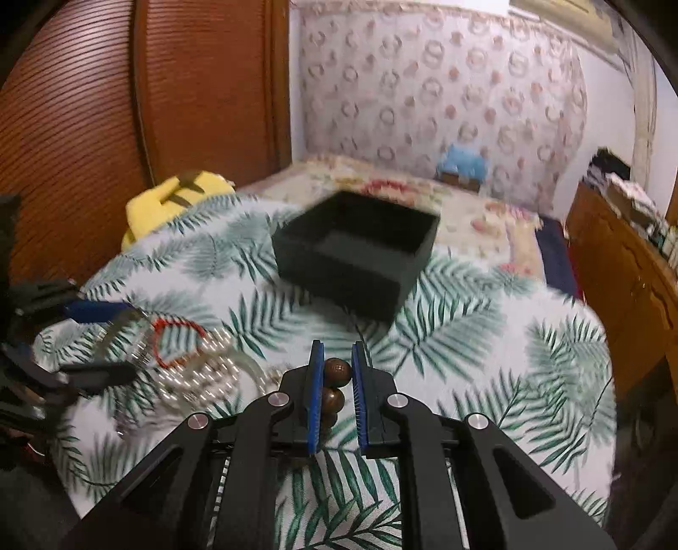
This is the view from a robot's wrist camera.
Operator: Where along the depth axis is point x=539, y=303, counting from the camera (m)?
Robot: 0.24
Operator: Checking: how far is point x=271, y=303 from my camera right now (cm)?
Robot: 24
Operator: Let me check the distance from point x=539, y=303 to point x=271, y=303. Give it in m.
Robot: 0.30
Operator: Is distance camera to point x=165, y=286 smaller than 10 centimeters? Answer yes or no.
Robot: No
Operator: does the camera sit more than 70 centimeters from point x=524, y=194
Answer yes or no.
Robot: Yes
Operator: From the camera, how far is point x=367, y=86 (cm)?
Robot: 161
